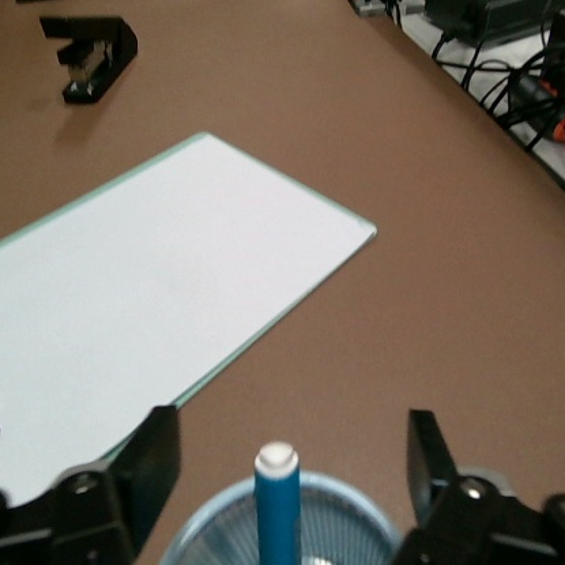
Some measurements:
offset from gripper axis to the blue marker: Left 6 millimetres; down 32 millimetres.
